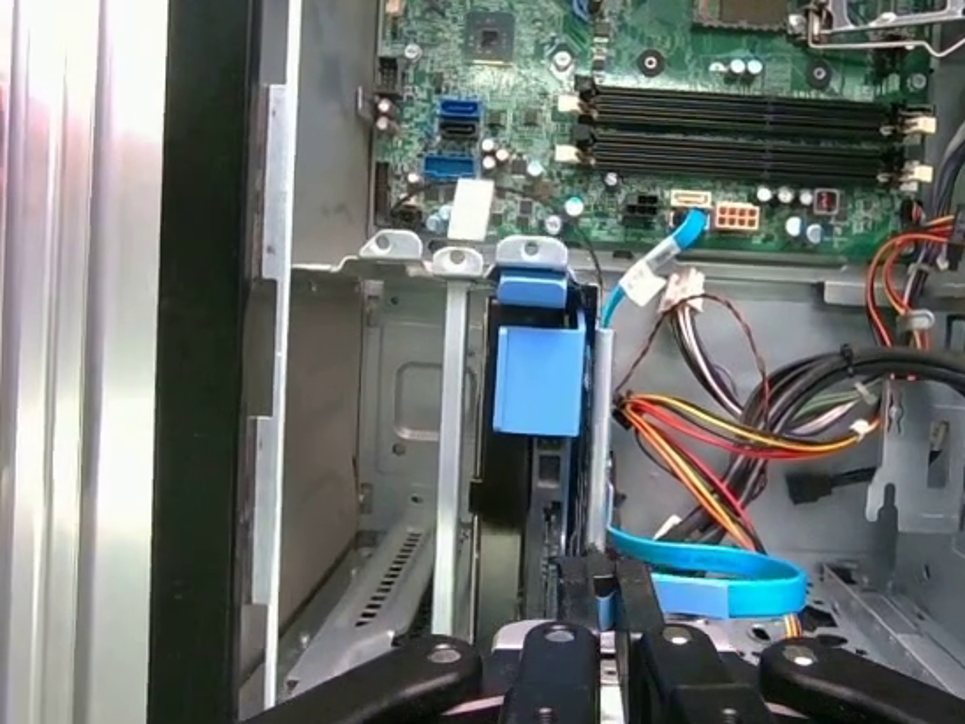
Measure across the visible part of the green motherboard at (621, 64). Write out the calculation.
Real size ≈ 24.1 cm
Opposite edges: (377, 57), (926, 74)
Size in pixels = sqrt((926 - 377)^2 + (74 - 57)^2) = 549 px
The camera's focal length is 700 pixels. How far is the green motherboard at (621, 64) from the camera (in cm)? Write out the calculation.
Distance from the camera = focal length * real size / size in pixels = 700 * 24.1 / 549 = 30.7 cm
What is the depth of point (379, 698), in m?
0.092
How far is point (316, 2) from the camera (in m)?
0.233
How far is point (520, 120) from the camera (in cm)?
30.6
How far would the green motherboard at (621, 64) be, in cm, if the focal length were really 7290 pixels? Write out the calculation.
Distance from the camera = focal length * real size / size in pixels = 7290 * 24.1 / 549 = 320.0 cm
